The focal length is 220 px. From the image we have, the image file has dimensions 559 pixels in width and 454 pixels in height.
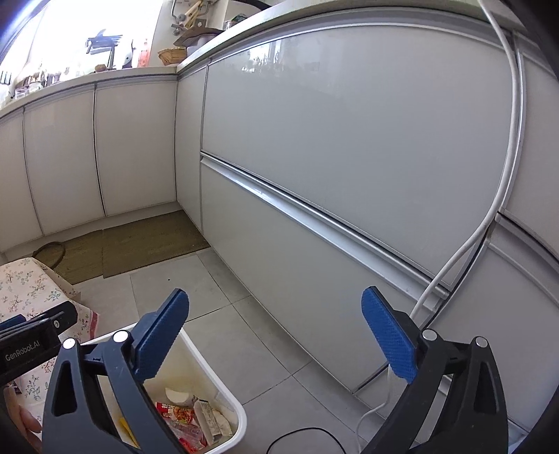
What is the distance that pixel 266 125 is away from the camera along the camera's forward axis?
0.37 metres

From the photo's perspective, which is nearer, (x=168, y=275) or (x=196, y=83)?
(x=196, y=83)

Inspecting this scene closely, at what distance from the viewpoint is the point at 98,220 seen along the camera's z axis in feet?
2.66

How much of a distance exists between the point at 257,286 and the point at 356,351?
1.002ft

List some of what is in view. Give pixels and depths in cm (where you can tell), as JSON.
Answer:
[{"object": "bin", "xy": [227, 395], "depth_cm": 19.9}, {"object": "black cord", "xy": [314, 429]}, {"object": "white cable", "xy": [486, 224]}]

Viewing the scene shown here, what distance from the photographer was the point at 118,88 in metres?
0.58

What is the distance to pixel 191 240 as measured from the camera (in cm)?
90.5

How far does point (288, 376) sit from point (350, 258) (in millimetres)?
379

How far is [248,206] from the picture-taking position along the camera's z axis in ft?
1.57

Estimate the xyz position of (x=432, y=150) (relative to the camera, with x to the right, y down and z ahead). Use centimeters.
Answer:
(16.6, -8.5, 17.1)

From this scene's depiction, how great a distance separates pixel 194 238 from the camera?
92.5 centimetres

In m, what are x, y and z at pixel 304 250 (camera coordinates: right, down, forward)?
(0.050, 0.033, 0.369)

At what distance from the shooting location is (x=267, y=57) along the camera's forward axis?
0.31 m

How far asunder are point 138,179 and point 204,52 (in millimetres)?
667

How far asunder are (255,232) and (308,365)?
379 mm

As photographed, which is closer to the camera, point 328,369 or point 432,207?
point 432,207

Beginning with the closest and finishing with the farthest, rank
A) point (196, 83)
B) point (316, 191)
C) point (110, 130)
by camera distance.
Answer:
point (316, 191), point (196, 83), point (110, 130)

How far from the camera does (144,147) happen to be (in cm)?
80.8
